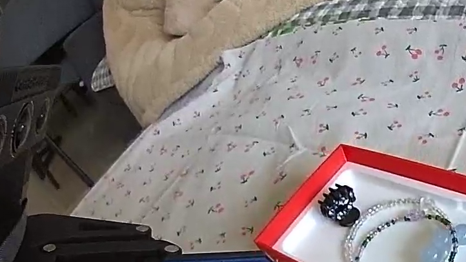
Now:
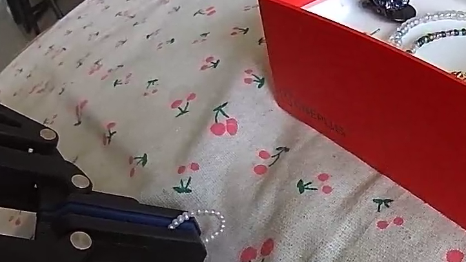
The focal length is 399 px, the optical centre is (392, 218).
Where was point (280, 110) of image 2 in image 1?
out of view
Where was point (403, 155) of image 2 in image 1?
out of view
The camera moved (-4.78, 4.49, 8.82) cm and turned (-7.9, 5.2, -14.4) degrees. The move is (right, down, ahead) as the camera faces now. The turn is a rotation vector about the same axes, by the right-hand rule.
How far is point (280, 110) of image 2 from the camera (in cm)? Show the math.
Same point in image 1: out of view, so can't triangulate
Depth ≈ 17.4 cm
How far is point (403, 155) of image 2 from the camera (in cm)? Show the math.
Same point in image 1: out of view, so can't triangulate
Depth ≈ 13.6 cm
